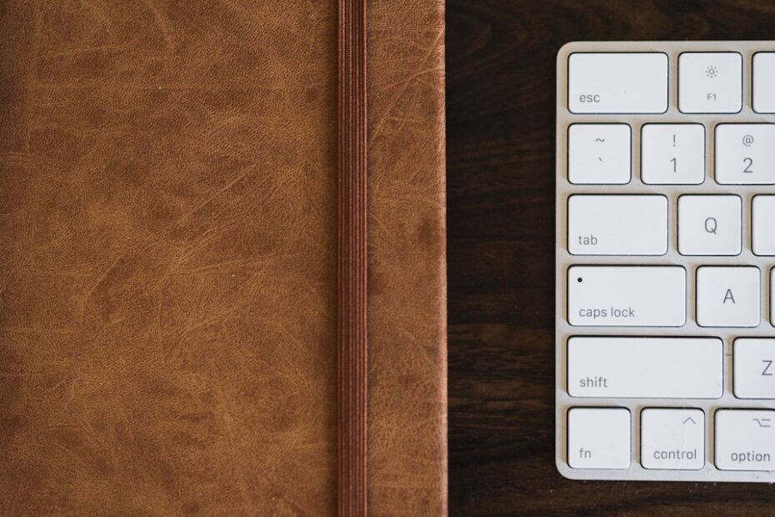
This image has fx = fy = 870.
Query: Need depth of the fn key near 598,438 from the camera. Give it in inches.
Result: 9 inches or so.
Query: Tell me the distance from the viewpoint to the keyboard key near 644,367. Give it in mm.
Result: I'd say 227 millimetres.
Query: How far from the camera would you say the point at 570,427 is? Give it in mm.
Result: Roughly 228 millimetres from the viewpoint.
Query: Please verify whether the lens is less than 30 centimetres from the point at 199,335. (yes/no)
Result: Yes.
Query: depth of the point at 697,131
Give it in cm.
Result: It's roughly 23 centimetres from the lens.
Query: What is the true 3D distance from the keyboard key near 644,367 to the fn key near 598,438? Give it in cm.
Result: ~2 centimetres
